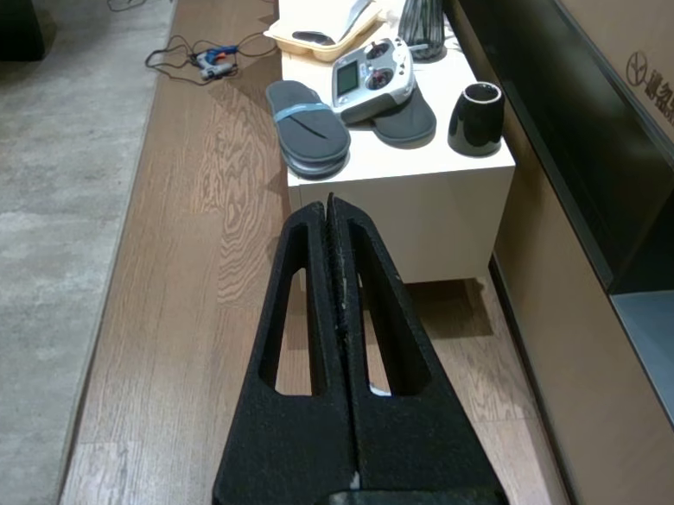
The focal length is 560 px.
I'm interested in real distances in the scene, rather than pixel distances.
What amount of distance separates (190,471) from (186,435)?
0.071 metres

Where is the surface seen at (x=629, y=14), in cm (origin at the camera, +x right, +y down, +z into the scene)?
(37.8, -31.2, 75.3)

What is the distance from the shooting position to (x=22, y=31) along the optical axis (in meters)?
1.893

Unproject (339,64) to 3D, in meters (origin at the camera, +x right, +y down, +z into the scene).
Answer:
(-0.001, -0.367, 1.074)

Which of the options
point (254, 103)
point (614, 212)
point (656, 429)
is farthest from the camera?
point (254, 103)

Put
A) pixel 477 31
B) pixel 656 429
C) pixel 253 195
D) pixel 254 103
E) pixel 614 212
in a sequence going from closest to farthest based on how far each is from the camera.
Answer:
1. pixel 656 429
2. pixel 614 212
3. pixel 477 31
4. pixel 253 195
5. pixel 254 103

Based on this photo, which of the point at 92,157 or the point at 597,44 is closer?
the point at 597,44

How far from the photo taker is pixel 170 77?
1.883 m

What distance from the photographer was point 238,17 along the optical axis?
7.029 ft

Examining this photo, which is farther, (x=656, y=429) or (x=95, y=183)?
(x=95, y=183)

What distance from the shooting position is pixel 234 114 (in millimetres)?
1730

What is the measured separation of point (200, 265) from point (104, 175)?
1.577ft

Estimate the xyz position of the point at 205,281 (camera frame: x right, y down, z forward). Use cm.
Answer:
(-31.7, 6.7, 129.8)

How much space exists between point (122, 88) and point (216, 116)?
1.313ft

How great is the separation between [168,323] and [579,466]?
0.837 m

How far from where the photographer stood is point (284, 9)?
4.343ft

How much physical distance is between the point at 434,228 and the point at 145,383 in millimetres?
659

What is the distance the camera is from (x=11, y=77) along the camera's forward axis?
1911mm

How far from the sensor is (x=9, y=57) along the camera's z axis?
1971 mm

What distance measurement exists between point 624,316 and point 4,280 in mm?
1309

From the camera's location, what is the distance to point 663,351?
2.352 feet

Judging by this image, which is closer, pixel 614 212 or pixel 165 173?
pixel 614 212

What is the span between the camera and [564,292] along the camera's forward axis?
0.934 m
